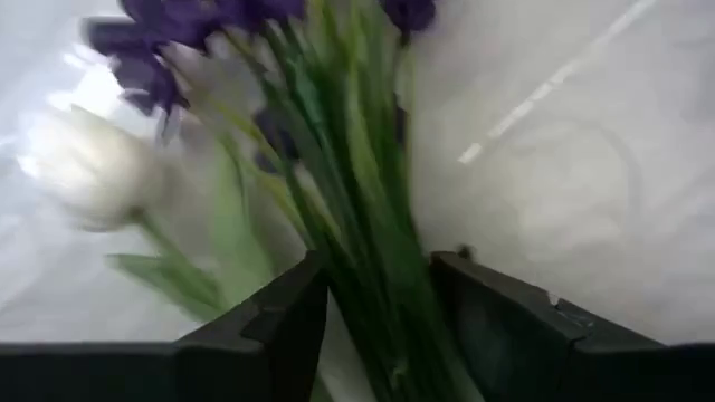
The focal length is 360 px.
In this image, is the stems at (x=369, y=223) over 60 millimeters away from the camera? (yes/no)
yes
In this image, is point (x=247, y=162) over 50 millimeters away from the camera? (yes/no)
yes
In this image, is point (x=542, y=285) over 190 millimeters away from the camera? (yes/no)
no
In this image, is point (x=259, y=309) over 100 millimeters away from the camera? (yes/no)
no
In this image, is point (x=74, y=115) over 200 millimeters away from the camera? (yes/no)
no
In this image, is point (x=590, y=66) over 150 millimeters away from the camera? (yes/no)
no
